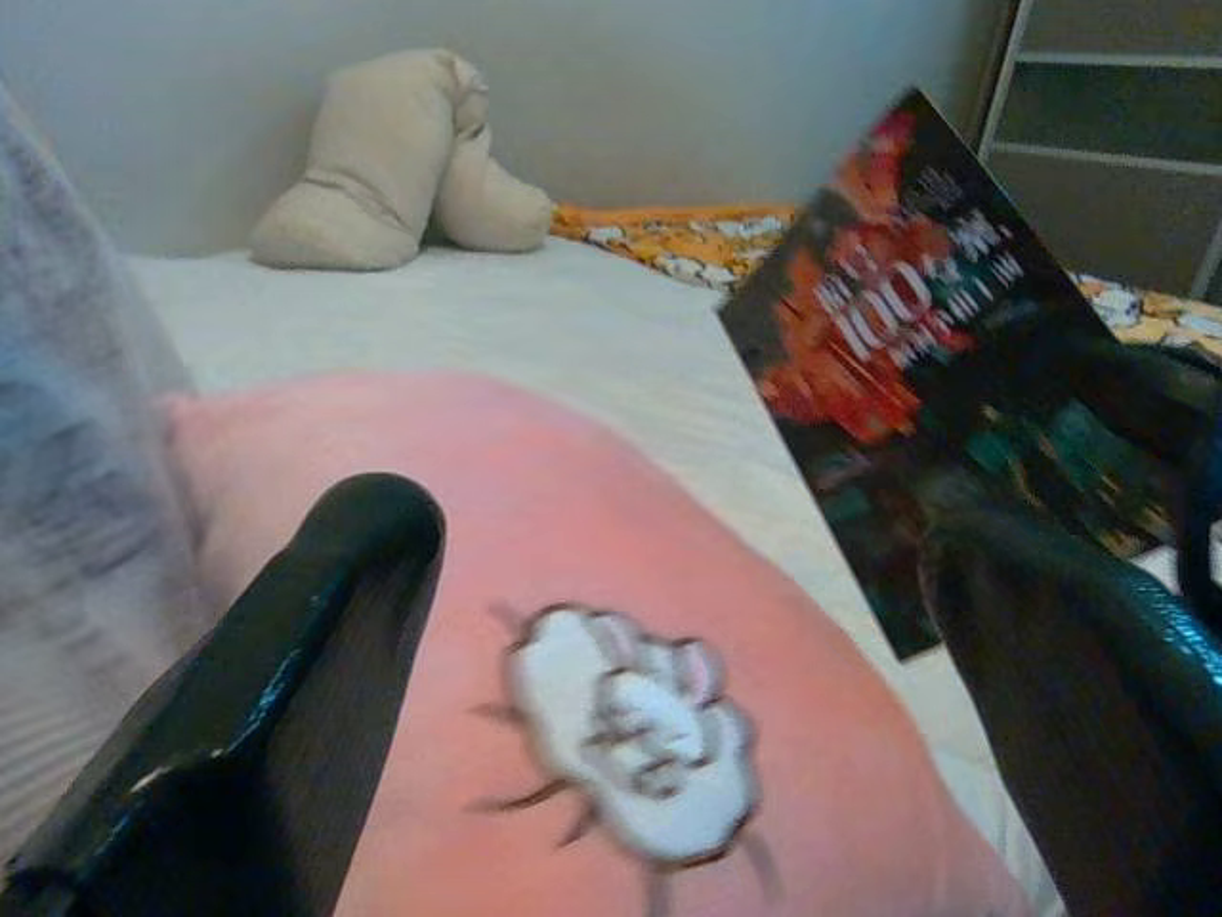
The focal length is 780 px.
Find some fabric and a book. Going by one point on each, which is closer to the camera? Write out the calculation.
Fabric: pixel (302, 230), depth ≈ 107.2 cm
Book: pixel (898, 333), depth ≈ 32.3 cm
Depths: 32.3 < 107.2
Closer: book
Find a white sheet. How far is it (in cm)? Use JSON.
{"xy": [354, 319], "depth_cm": 91.5}
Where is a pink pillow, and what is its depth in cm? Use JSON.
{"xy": [642, 730], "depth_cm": 22.0}
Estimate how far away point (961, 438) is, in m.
0.305
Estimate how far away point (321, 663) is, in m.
0.067
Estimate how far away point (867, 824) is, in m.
0.236
